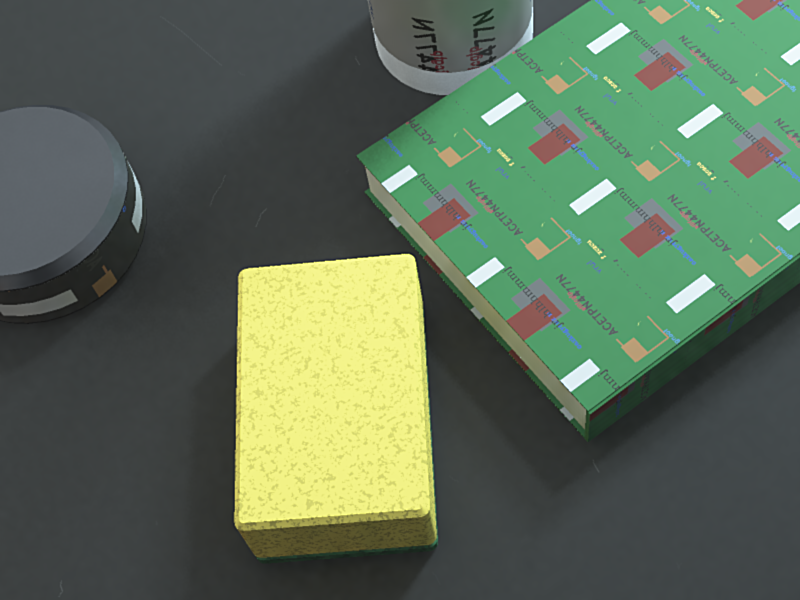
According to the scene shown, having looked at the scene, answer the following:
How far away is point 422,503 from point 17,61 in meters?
0.29

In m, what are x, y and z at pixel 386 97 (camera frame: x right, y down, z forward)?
(-0.006, -0.085, 0.544)

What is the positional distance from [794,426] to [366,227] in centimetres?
17.8

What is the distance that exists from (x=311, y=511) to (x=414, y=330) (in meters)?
0.07

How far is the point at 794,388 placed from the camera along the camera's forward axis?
1.522 ft

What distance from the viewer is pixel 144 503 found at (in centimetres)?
46.8

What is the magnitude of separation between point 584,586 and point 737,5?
0.781 ft

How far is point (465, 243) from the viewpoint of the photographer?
476mm

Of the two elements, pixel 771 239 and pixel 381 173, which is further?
pixel 381 173

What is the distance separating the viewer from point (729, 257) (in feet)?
1.51

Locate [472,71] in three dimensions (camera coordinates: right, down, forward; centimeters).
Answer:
(3.0, -9.3, 52.9)

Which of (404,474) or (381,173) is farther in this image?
(381,173)

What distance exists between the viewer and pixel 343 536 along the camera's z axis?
0.43 metres

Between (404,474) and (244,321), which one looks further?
(244,321)

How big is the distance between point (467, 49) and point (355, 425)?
6.67 inches

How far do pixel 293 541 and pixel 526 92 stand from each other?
0.20m

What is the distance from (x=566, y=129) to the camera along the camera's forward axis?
495 millimetres

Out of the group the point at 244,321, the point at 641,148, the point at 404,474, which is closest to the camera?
the point at 404,474

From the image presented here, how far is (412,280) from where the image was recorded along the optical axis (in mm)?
457

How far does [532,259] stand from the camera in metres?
0.47

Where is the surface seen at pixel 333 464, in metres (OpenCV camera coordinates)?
(-0.022, 0.054, 0.426)

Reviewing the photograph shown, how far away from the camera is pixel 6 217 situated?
1.611 feet

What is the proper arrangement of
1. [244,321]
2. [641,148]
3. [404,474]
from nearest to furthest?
[404,474] → [244,321] → [641,148]
